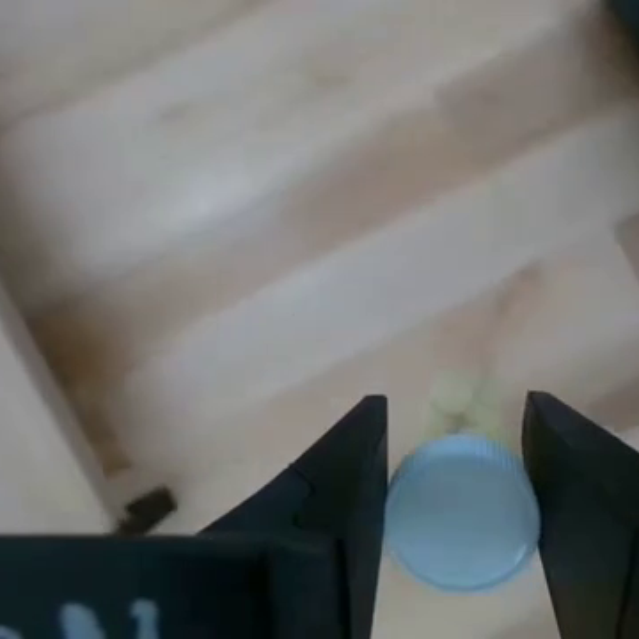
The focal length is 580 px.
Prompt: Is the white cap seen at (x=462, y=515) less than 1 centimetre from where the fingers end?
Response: No

